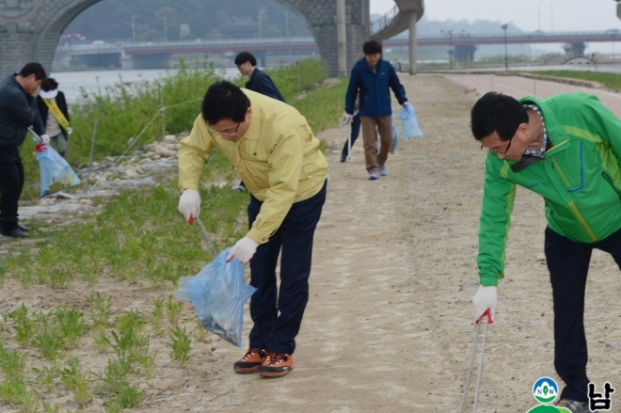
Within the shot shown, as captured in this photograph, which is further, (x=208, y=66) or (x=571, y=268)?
(x=208, y=66)

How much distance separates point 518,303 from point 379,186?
5960mm

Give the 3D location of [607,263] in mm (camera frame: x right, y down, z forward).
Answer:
(2359, 456, 7762)

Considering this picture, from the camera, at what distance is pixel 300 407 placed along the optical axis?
5.08 m

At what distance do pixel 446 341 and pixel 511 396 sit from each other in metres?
1.05

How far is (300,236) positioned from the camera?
5.37m

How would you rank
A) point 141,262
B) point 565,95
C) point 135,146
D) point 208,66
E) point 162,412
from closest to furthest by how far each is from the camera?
point 565,95, point 162,412, point 141,262, point 135,146, point 208,66

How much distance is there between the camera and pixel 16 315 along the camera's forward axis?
666cm

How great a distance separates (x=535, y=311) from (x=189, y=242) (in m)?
3.68

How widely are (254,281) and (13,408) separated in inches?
57.2

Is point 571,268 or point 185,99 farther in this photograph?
point 185,99

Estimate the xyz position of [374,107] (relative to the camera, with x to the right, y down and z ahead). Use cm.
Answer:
(80, -125, 1240)

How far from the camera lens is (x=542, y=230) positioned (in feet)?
30.7

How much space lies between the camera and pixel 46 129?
1379 cm

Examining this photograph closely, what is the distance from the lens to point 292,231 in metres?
5.38

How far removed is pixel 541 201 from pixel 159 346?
235 inches

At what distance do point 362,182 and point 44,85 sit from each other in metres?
4.51

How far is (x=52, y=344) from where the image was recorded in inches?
237

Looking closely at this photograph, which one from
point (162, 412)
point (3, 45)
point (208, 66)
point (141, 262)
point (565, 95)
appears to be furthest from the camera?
point (3, 45)

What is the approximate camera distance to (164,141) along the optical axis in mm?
19884

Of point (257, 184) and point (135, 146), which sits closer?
point (257, 184)

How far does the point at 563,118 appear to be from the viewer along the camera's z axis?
402 cm

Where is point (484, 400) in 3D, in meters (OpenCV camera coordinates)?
(0.88, 0.98, 4.97)
